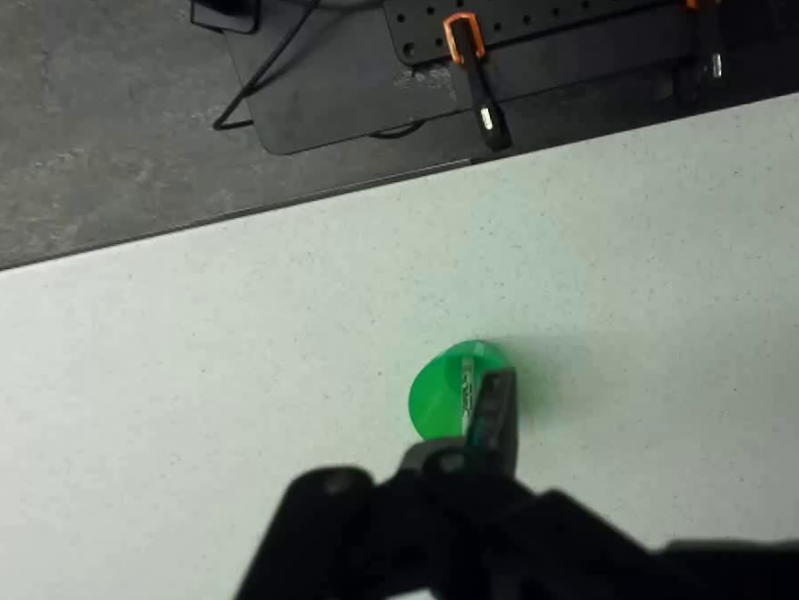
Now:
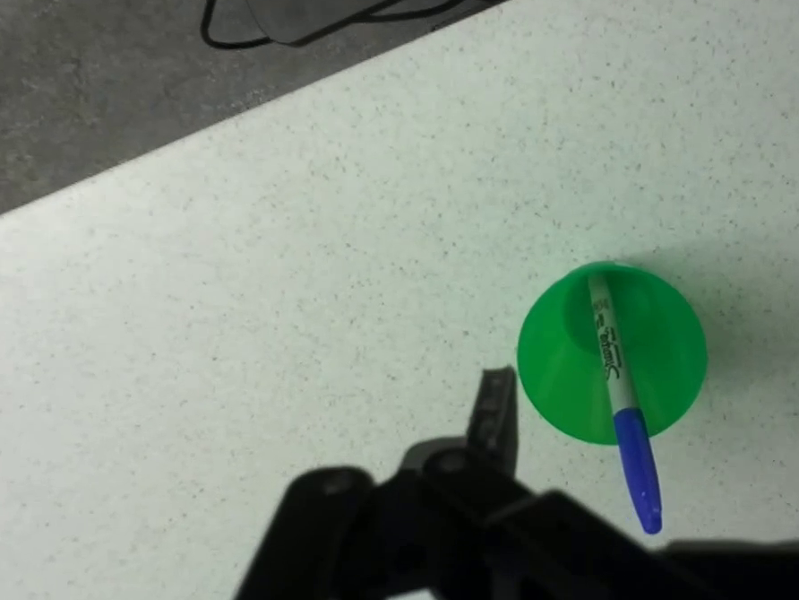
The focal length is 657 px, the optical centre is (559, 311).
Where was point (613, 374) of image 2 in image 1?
[465, 413]
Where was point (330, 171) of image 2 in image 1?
[303, 260]
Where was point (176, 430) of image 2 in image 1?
[167, 416]
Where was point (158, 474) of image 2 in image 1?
[148, 446]
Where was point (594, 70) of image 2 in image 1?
[480, 223]
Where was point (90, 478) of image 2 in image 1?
[95, 444]
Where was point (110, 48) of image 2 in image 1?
[81, 47]
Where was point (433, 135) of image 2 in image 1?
[374, 247]
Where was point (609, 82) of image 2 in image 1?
[489, 231]
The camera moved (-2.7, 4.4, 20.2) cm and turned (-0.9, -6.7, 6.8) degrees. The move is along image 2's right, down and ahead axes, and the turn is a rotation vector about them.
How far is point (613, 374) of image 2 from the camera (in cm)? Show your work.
Same point in image 1: (465, 413)
Lens distortion: small
With the camera's turn undone = (465, 413) rotated by (0.9, 6.7, -6.8) degrees = (554, 407)
Disparity in x = 554 - 613 = -59 px
Pixels from centre = 554 - 559 = -5 px
Depth = (focal length * move right - pixels from centre * move ahead) / disparity = (657 * (-2.7) - (-5) * 20.2) / (-59) = (-1773.9 - (-101)) / (-59) = -1672.9 / (-59) = 28.4 cm
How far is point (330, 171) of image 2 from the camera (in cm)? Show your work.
Same point in image 1: (303, 260)
Lens distortion: small
With the camera's turn undone = (303, 260) rotated by (0.9, 6.7, -6.8) degrees = (383, 277)
Disparity in y = 277 - 171 = 106 px
Pixels from centre = 277 - 311 = -34 px
Depth = (focal length * move down - pixels from centre * move ahead) / disparity = (657 * 4.4 - (-34) * 20.2) / 106 = (2890.8 - (-686.8)) / 106 = 3577.6 / 106 = 33.8 cm
